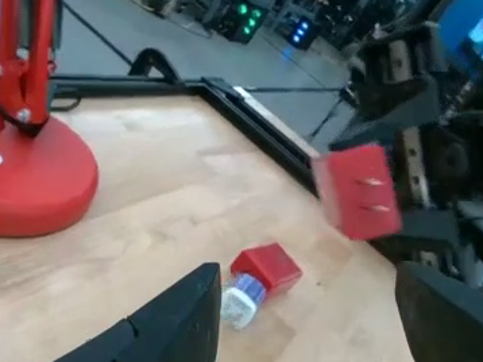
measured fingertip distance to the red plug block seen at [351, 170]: 12.2 centimetres
